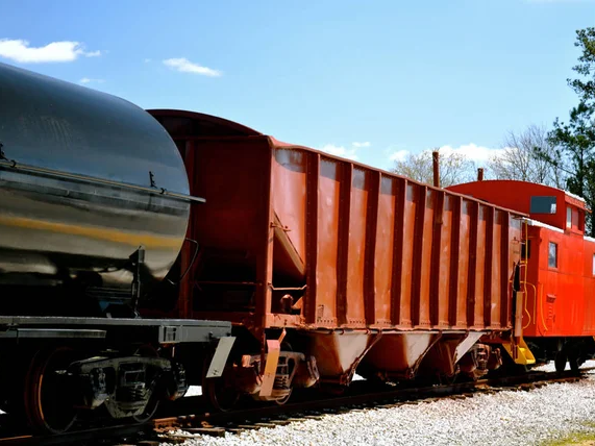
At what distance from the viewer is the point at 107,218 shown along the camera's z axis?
25.6 ft

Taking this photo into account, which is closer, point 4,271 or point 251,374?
point 4,271

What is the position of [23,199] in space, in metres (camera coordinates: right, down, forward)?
(-2.20, -0.19, 6.95)

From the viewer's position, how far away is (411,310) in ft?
43.4

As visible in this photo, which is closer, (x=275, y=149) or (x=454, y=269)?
(x=275, y=149)

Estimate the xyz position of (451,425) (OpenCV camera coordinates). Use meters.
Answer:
(1.99, 2.62, 11.12)

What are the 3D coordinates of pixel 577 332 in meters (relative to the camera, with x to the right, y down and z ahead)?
(6.34, 2.49, 19.47)

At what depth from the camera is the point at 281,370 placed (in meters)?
10.6

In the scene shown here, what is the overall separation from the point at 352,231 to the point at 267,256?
2.03 m

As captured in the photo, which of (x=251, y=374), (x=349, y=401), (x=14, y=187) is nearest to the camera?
(x=14, y=187)

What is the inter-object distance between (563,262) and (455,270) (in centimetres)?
523

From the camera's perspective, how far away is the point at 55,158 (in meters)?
7.23

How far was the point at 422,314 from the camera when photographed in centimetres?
1348

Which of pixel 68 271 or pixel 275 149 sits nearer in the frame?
pixel 68 271

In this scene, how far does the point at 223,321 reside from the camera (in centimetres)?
950

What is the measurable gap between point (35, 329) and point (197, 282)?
3.35 m

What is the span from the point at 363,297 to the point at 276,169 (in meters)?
2.71

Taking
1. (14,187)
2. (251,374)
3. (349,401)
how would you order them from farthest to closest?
(349,401), (251,374), (14,187)

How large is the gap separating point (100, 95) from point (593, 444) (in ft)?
22.0

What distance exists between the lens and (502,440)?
999cm

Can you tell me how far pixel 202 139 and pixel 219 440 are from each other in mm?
3650

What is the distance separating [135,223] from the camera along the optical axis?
26.7 ft

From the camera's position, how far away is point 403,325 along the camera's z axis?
1290cm
